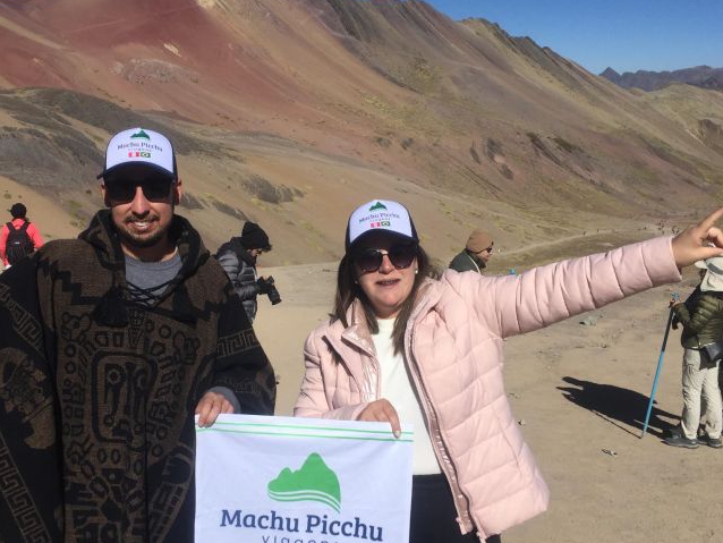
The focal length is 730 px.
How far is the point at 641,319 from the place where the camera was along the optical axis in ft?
41.7

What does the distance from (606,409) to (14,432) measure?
652cm

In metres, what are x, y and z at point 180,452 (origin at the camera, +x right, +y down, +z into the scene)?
(-0.58, 0.59, 2.34)

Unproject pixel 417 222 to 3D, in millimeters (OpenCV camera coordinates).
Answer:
(2186, -1921, 28630)

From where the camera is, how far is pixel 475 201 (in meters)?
39.6

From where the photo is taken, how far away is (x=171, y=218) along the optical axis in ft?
8.02

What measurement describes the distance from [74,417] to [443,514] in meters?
1.18

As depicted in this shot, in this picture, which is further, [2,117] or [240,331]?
[2,117]

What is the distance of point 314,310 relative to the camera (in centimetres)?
1298

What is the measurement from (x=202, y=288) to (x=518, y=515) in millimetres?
1221

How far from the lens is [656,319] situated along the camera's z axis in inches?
500

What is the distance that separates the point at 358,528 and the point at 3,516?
3.67ft

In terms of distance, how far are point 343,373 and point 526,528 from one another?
314 centimetres

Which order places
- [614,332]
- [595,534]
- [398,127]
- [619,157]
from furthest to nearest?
[619,157] > [398,127] > [614,332] > [595,534]

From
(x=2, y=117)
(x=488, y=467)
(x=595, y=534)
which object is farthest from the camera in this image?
(x=2, y=117)

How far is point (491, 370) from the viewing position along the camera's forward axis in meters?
2.25

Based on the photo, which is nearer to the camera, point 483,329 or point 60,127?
point 483,329

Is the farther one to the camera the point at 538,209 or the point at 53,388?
the point at 538,209

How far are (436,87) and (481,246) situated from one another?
62.4 meters

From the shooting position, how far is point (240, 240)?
600cm

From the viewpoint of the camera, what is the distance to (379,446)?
2205 mm

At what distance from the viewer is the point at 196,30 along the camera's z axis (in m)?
60.0

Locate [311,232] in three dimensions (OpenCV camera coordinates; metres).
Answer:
(-1.77, -1.36, 25.38)
